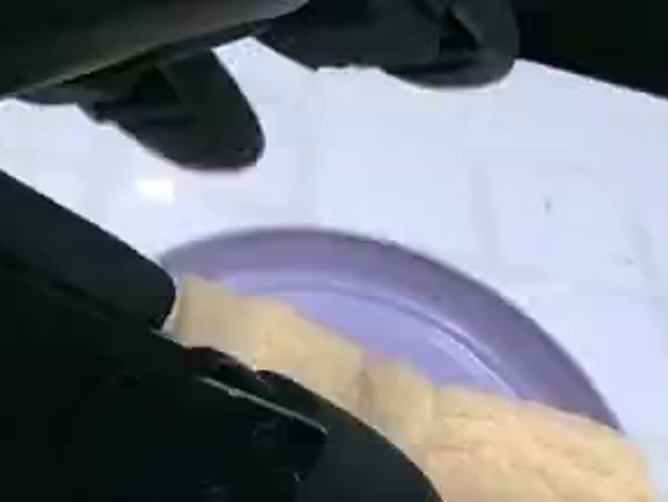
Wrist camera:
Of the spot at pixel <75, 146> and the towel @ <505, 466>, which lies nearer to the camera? The towel @ <505, 466> is nearer.
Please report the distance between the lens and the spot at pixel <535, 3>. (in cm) 78.7cm.
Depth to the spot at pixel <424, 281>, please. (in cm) Roughly 36.2cm.
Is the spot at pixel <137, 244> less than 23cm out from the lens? no
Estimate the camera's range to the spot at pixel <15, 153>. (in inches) Looks like 15.3in.
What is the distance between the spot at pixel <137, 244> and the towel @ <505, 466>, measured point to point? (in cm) Roughly 18.1cm in a straight line.
